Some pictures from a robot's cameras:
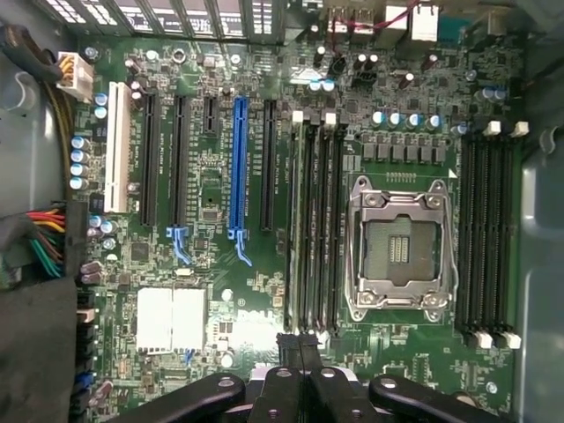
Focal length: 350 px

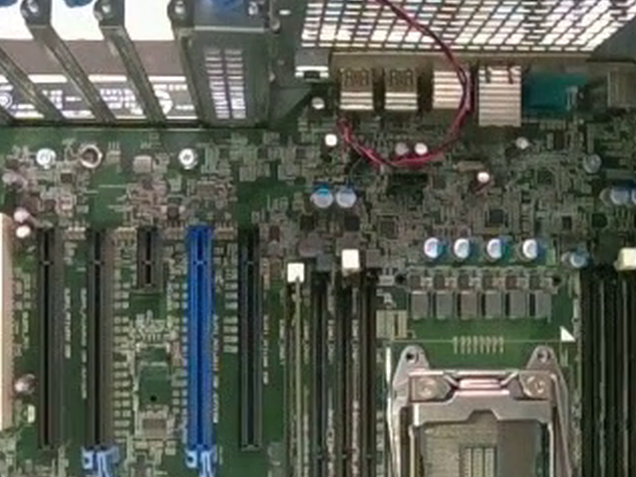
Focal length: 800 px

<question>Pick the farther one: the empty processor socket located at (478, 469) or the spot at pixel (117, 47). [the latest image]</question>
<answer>Looks like the empty processor socket located at (478, 469).</answer>
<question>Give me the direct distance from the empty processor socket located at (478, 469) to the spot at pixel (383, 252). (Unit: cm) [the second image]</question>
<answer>approx 10.0cm</answer>
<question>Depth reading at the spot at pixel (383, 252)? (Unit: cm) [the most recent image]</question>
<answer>Roughly 33.7cm.</answer>
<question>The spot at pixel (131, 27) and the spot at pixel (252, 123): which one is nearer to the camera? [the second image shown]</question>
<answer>The spot at pixel (131, 27) is closest.</answer>
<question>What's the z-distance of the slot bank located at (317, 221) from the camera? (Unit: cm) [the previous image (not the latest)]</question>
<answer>24.7cm or so.</answer>
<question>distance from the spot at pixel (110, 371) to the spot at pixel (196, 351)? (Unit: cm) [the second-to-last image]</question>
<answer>Around 6.2cm, point to point.</answer>
